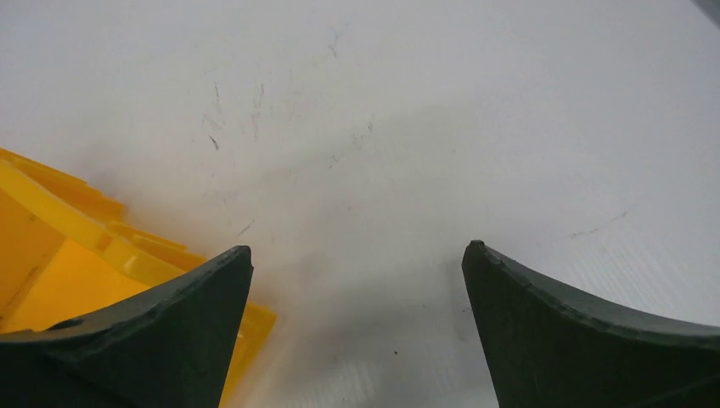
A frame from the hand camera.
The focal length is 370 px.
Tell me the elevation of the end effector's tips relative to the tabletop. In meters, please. 0.050 m
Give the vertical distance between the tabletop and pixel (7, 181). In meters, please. 0.080 m
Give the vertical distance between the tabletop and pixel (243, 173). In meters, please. 0.000 m
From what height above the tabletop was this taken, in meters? 0.193 m
